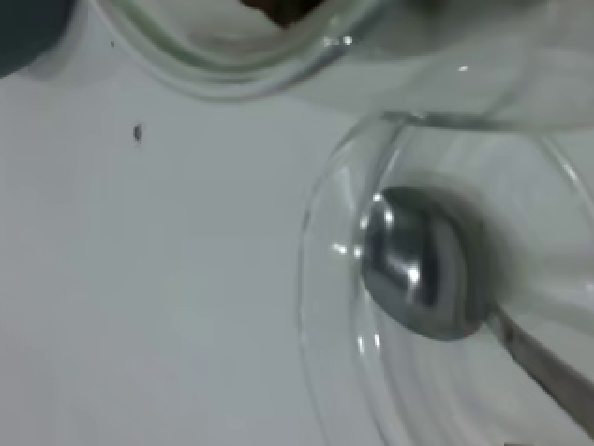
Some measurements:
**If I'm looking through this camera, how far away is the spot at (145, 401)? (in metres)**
The spot at (145, 401) is at a depth of 0.312 metres.

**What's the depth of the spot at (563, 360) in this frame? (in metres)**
The distance from the camera to the spot at (563, 360) comes out to 0.187 metres.

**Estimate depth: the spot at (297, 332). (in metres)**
The estimated depth of the spot at (297, 332) from the camera is 0.249 metres.

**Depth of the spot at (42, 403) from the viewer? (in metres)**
The photo places the spot at (42, 403) at a depth of 0.371 metres.

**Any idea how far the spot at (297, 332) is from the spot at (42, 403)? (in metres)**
The spot at (42, 403) lies at a distance from the spot at (297, 332) of about 0.151 metres.

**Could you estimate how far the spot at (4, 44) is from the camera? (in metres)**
The spot at (4, 44) lies at roughly 0.319 metres from the camera.

